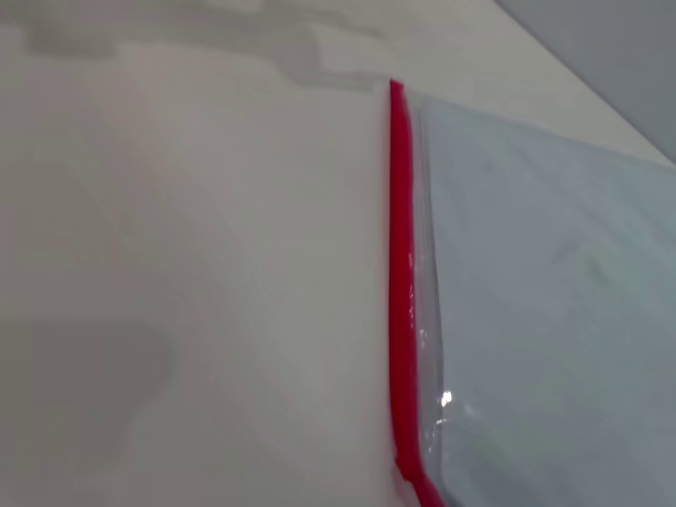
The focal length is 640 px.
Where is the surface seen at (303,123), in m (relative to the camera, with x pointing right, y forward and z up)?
(-0.023, 0.350, 0.072)

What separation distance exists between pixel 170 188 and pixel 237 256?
4.5 centimetres

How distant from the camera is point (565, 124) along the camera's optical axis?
442mm

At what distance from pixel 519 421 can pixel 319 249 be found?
0.116 metres

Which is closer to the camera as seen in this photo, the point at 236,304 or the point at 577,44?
the point at 236,304

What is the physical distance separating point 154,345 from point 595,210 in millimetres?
280

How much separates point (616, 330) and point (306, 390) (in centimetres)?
17.7

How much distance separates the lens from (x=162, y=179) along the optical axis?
0.291 meters

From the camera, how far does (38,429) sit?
20.7 centimetres

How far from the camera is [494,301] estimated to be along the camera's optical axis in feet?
1.046

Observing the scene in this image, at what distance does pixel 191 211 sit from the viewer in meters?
0.285

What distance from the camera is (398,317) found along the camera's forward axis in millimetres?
284

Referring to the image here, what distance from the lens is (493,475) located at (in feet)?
0.848

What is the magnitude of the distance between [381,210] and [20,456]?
19.3 cm

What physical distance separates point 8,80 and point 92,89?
36mm

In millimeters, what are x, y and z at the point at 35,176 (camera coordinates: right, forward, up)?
(-127, 266, 32)

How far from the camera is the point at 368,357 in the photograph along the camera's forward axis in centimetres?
26.9

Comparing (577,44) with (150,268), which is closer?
(150,268)

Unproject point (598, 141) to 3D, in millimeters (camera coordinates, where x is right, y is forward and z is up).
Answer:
(173, 441, 78)

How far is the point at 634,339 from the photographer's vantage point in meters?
0.335

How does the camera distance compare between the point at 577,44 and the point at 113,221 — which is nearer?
the point at 113,221
